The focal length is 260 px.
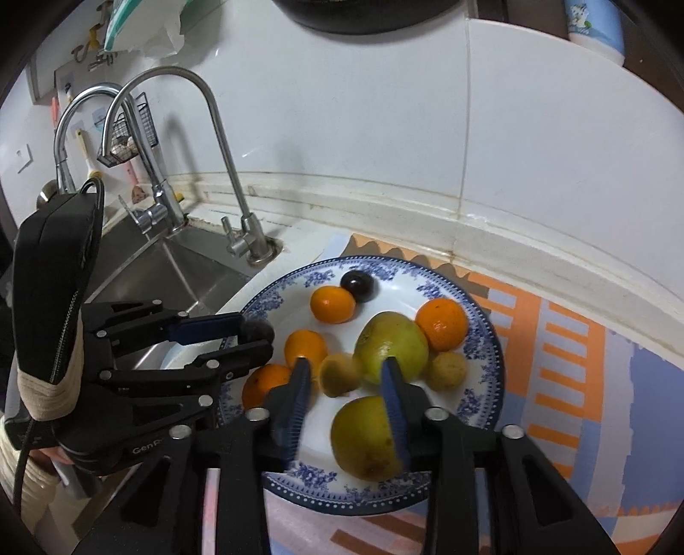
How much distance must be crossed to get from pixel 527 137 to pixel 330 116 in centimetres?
20.3

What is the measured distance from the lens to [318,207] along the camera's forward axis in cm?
33.2

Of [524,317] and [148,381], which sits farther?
[524,317]

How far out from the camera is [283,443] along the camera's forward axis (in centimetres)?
6.9

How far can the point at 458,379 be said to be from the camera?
0.155m

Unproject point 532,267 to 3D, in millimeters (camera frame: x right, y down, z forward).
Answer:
(191, -27, 220)

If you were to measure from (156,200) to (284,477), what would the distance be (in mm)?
509

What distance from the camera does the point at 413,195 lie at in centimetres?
26.3

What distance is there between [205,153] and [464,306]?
19.46 inches

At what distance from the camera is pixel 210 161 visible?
0.405 meters

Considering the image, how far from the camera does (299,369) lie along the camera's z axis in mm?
110

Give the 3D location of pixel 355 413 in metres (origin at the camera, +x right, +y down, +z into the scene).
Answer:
(0.005, 0.061, 0.123)

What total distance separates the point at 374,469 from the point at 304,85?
0.345 meters

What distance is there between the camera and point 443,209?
25.2 centimetres

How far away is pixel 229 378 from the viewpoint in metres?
0.133

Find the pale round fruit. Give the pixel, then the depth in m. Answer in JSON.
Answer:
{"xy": [340, 374], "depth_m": 0.156}

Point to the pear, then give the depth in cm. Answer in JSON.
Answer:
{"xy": [368, 438], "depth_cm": 11.2}

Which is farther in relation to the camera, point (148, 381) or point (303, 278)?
point (303, 278)

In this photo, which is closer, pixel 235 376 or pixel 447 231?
pixel 235 376
